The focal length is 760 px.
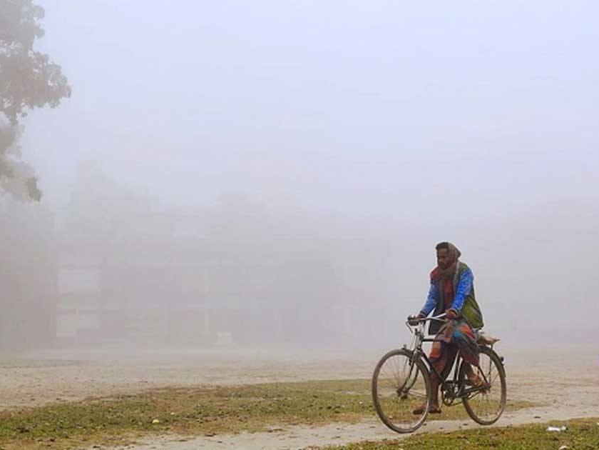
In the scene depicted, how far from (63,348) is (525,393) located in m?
48.4

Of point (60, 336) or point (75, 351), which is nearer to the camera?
point (75, 351)

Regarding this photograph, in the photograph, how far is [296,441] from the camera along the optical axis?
731cm

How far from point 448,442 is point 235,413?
359 centimetres

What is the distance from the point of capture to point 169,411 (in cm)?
973

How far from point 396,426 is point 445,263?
6.10 feet

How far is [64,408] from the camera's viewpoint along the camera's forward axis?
393 inches

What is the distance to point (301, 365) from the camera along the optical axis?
1069 inches

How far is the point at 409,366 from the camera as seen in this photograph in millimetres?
8012

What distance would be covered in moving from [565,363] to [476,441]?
22625mm

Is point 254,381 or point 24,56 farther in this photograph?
point 24,56

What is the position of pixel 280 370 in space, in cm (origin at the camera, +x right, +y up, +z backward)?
(-57, -442, -2308)

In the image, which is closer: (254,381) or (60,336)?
(254,381)

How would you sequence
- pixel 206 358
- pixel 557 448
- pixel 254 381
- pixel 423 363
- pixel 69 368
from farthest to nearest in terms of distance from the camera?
1. pixel 206 358
2. pixel 69 368
3. pixel 254 381
4. pixel 423 363
5. pixel 557 448

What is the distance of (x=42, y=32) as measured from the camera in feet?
133

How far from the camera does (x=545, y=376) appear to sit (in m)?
18.9

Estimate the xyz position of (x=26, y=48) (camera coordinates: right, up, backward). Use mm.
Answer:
(-13877, 8978, -38634)

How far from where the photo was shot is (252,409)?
33.0 feet

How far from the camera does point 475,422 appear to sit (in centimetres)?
851

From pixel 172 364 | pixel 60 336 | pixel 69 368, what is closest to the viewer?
pixel 69 368

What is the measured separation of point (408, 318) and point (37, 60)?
3456cm

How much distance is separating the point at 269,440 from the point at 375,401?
1158 mm

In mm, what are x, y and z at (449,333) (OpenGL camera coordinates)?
(1613, -1169, -8144)
